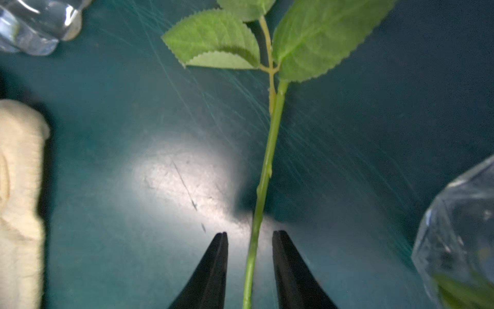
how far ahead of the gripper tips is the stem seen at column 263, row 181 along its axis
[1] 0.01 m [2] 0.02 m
[2]
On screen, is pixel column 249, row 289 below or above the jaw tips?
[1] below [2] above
[1]
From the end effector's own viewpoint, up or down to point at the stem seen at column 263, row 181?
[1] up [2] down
[1]
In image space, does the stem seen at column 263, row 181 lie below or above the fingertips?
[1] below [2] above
[2]
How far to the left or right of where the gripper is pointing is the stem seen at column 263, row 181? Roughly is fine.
right 0.01 m
